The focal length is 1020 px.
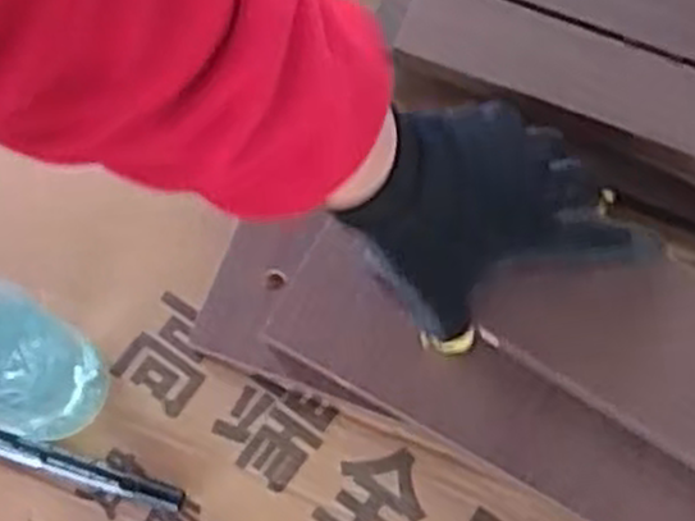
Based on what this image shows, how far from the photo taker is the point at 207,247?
0.585 meters

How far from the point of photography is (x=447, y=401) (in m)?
0.534

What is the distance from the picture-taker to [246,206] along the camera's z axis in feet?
1.273

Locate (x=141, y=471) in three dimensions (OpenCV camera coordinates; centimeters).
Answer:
(-11.0, 11.5, 55.6)

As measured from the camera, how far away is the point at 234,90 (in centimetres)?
33.8

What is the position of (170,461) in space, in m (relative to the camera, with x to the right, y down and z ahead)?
(-0.095, 0.110, 0.558)

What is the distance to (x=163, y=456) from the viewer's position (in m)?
0.559

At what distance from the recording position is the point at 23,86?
0.288 m

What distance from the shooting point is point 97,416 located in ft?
1.854

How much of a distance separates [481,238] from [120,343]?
22.6cm

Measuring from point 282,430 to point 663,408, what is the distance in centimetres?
20.5

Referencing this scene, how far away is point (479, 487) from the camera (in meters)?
0.545

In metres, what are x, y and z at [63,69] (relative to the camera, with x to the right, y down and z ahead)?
(-0.082, -0.055, 0.305)

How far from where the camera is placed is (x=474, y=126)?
49.4 centimetres

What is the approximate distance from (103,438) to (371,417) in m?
0.147
